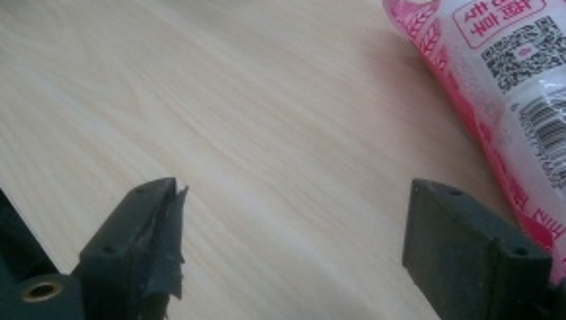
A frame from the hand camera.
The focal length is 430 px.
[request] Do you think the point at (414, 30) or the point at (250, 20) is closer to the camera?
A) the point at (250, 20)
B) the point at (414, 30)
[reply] B) the point at (414, 30)
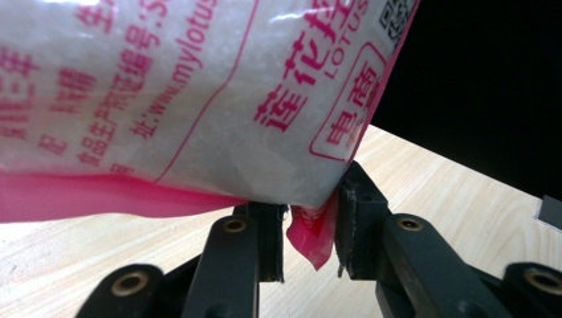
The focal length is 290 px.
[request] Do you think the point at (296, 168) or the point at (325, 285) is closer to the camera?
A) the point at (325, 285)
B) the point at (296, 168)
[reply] B) the point at (296, 168)
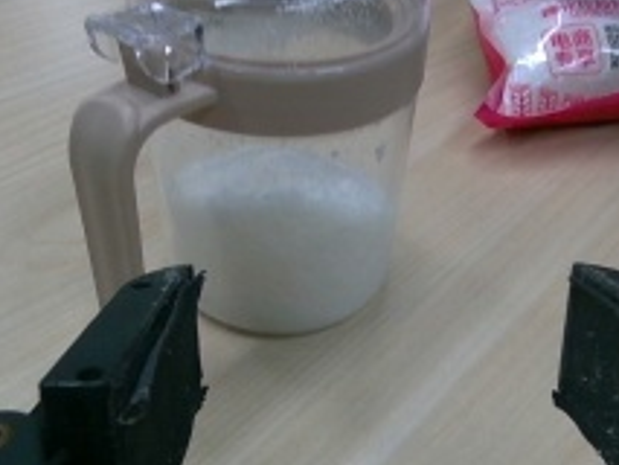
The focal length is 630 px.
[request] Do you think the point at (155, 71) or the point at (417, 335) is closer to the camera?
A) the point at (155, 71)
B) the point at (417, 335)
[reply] A) the point at (155, 71)
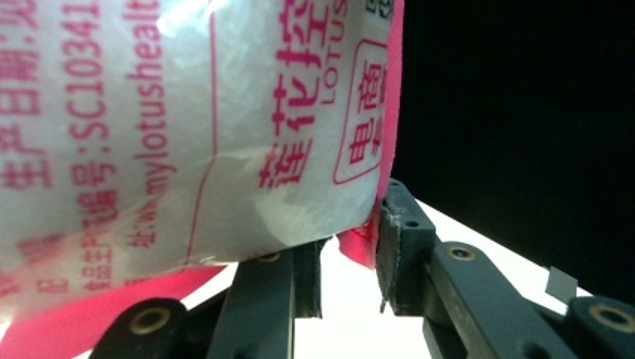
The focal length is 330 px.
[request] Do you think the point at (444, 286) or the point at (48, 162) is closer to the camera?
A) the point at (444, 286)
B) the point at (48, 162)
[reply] B) the point at (48, 162)
